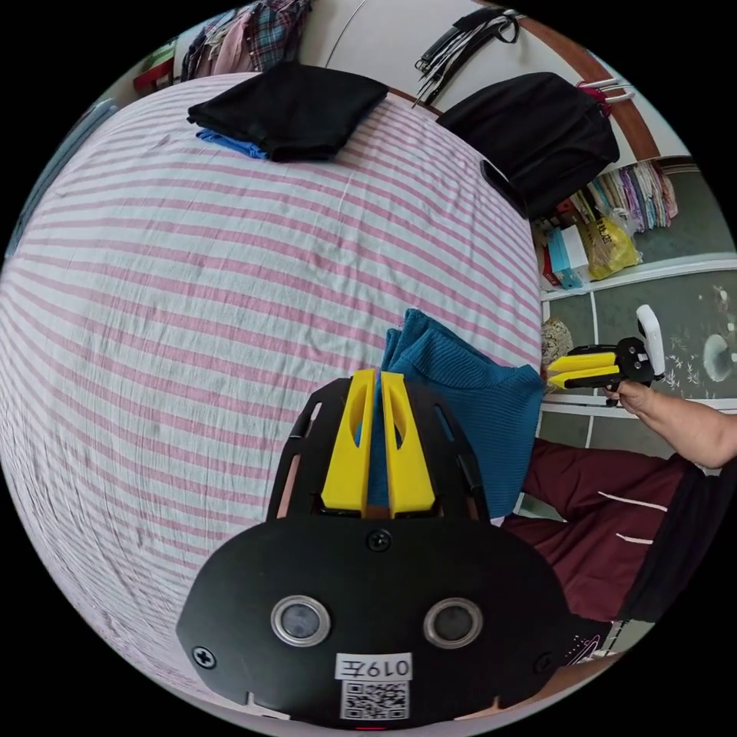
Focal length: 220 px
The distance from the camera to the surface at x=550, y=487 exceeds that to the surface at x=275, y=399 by 20.7 cm.
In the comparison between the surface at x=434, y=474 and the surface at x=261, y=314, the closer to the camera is the surface at x=434, y=474.
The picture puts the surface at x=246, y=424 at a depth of 17.5 cm.
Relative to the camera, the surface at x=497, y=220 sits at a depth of 30.1 cm.
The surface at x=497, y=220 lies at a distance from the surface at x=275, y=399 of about 45.6 cm.
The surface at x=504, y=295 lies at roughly 29.8 cm from the camera.
